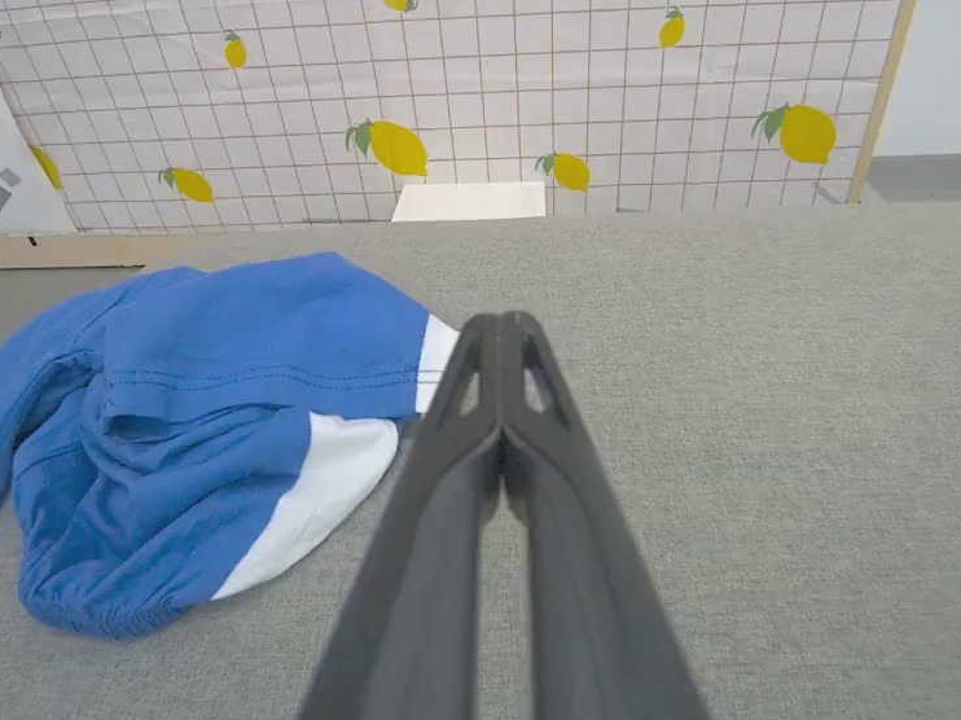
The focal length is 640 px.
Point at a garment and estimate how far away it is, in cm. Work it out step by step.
Location: (193, 429)
Opposite edges: (50, 626), (279, 260)
Size in the image = √((279 − 50)² + (626 − 260)²) = 432 px
Real size ≈ 17.4 cm
Depth = focal length × real size ÷ size in the image = 640 × 17.4 ÷ 432 = 25.8 cm
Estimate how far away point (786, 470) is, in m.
0.261
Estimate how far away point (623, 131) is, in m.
0.919
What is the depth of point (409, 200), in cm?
96.7
